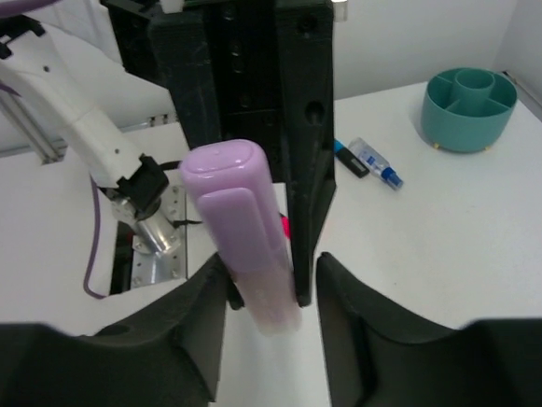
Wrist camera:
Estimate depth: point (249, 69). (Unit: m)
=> 0.165m
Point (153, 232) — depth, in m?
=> 0.579m
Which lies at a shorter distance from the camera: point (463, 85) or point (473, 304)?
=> Point (473, 304)
